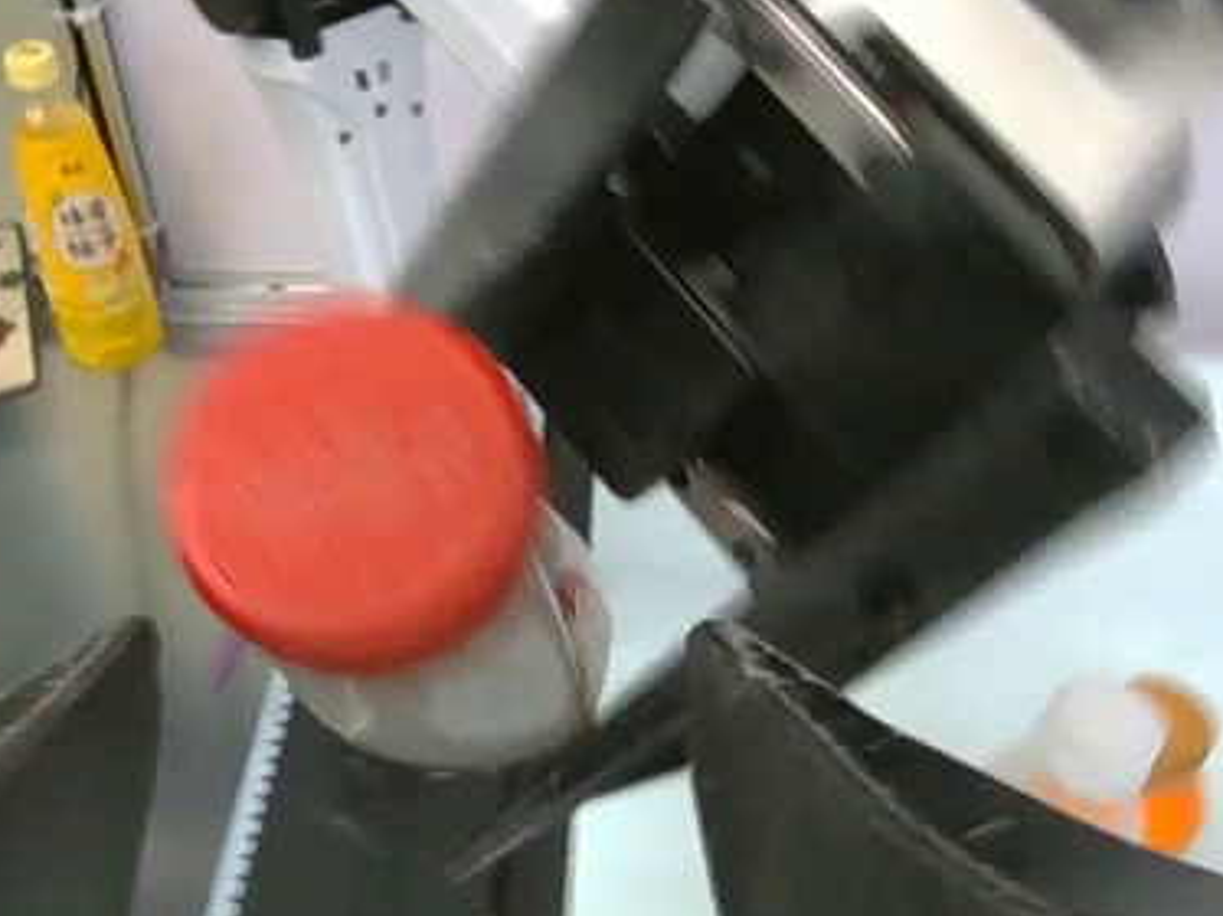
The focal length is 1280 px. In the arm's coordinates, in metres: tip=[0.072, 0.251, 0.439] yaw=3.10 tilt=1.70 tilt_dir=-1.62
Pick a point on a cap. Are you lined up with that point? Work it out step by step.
Cap: at (354, 485)
Spot straight below the gripper: (422, 636)
Error right in the picture: about -0.005 m
Error up in the picture: about 0.000 m
Picture right, in the arm's axes = (cos(yaw), sin(yaw)) = (cos(3.10), sin(3.10)) = (-0.999, 0.042)
Picture up, in the arm's axes = (-sin(yaw), cos(yaw)) = (-0.042, -0.999)
Move = error right * picture right + error up * picture up = -0.005 * (-0.999, 0.042) + 0.000 * (-0.042, -0.999) = (0.005, 0.000) m
Target = tip + move = (0.072, 0.251) + (0.005, 0.000) = (0.077, 0.251) m
Length of the move = sqrt(0.005^2 + 0.000^2) = 0.005 m
Lined up (within 0.02 m)? 0.005 < 0.02, so yes
